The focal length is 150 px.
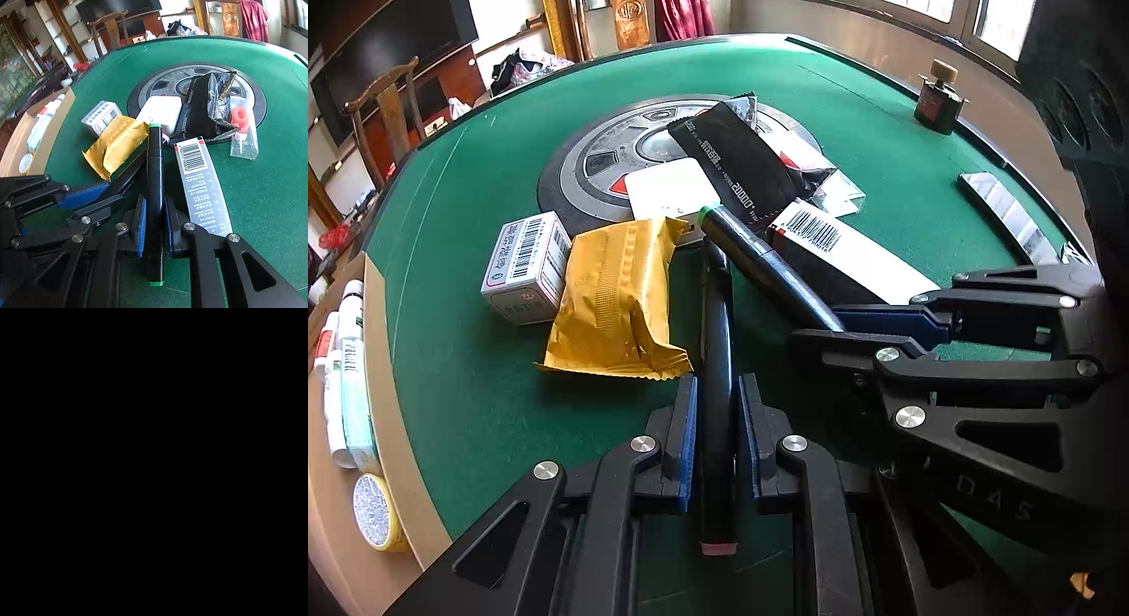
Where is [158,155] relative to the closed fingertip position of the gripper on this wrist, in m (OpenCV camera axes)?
(0.002, -0.041, 0.000)

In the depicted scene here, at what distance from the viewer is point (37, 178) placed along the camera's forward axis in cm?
10.9

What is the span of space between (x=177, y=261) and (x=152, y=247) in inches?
1.12

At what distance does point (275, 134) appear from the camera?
13.3 centimetres

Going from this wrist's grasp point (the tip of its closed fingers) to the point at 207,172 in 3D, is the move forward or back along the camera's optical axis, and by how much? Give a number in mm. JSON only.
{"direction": "back", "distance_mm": 22}

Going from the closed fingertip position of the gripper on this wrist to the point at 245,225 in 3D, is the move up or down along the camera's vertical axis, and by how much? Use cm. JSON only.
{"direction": "down", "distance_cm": 1.9}

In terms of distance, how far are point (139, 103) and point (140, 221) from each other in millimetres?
193

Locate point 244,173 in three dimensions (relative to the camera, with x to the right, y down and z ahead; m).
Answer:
(0.090, 0.018, 0.123)

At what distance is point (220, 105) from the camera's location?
162mm

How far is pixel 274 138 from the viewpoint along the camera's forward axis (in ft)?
0.432

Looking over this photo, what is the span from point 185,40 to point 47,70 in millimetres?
3318

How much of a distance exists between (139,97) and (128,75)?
0.427 feet

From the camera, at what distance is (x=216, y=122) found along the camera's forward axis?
0.126 metres

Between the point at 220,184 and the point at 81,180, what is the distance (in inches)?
6.46

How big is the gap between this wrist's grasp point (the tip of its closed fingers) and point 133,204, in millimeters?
26

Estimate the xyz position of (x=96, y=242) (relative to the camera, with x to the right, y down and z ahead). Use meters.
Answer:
(-0.032, 0.049, 0.066)

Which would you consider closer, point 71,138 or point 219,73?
point 219,73

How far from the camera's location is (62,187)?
0.112m

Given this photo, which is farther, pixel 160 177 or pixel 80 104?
pixel 80 104

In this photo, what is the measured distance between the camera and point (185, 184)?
10.6 centimetres

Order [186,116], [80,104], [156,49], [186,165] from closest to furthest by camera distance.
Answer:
[186,165]
[186,116]
[80,104]
[156,49]

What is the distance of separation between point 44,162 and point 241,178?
0.989 feet

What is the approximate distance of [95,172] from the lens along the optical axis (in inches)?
6.84

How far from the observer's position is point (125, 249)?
63 millimetres

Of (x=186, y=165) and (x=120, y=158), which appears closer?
(x=186, y=165)

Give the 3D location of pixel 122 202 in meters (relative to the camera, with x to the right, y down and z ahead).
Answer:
(-0.031, 0.046, 0.132)

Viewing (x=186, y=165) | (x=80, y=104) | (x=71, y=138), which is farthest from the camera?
(x=80, y=104)
